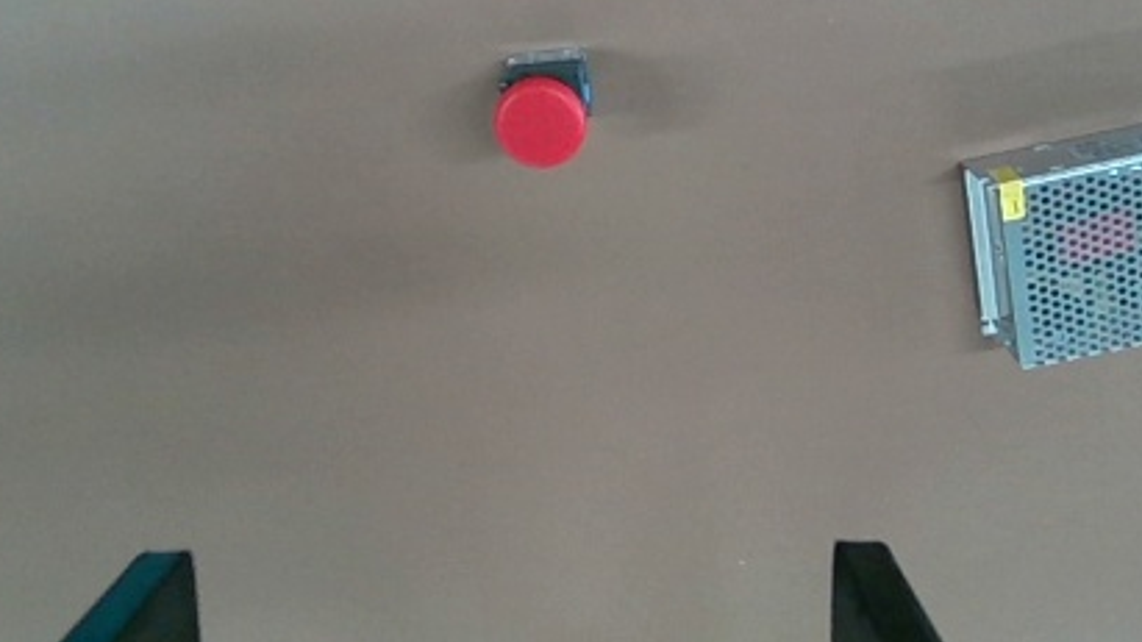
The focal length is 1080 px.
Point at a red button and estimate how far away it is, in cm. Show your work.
Location: (540, 112)
Edge pixels: (495, 116), (583, 127)
Apparent span = √((583 − 495)² + (127 − 116)²) = 89 px
Real span ≈ 3.7 cm
Depth = focal length × real span / apparent span = 1080 × 3.7 / 89 = 44.9 cm
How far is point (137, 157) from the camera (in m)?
0.529
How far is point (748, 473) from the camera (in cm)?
58.7
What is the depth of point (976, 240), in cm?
53.3
